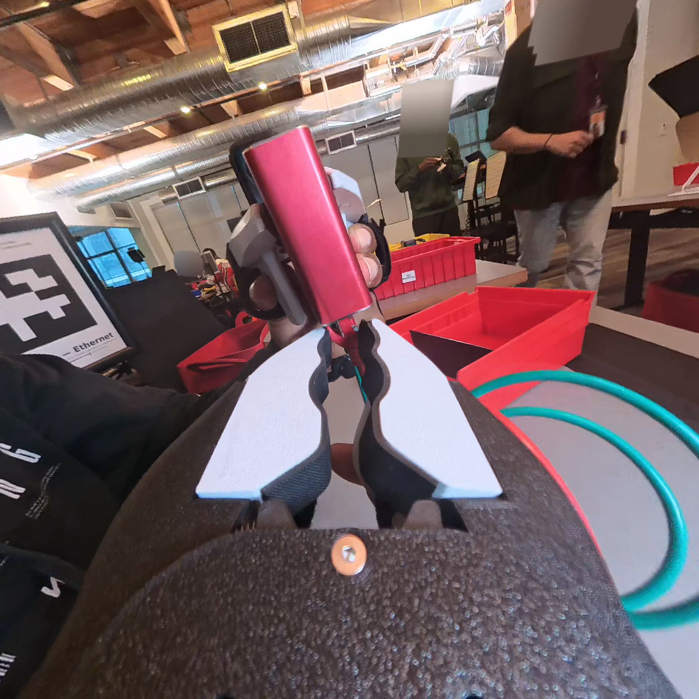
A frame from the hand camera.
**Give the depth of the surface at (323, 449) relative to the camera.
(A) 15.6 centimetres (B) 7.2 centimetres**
B

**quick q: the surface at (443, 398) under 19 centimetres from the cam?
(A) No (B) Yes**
B

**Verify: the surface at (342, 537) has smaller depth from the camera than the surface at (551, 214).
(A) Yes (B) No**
A

